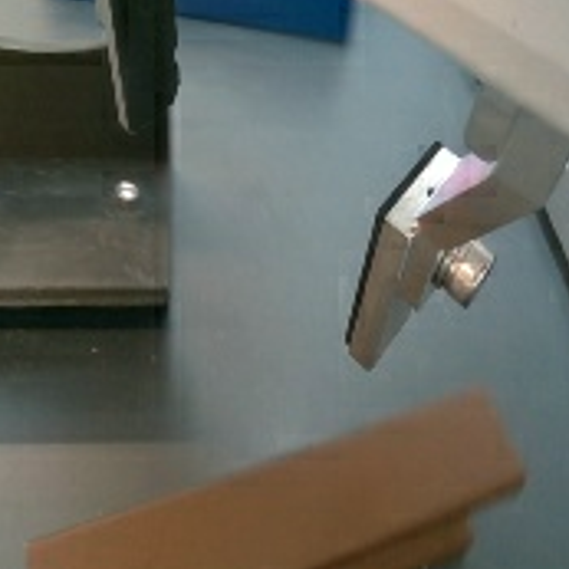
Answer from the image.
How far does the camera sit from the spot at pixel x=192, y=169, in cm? The depth is 29 centimetres.
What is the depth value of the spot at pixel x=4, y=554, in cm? I'd estimate 17 centimetres.
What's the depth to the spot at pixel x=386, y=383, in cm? About 24 centimetres.
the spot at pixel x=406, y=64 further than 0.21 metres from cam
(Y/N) Y.
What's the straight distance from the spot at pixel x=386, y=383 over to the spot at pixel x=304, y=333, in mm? 40 millimetres
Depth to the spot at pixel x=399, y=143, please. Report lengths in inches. Somewhere near 13 inches.
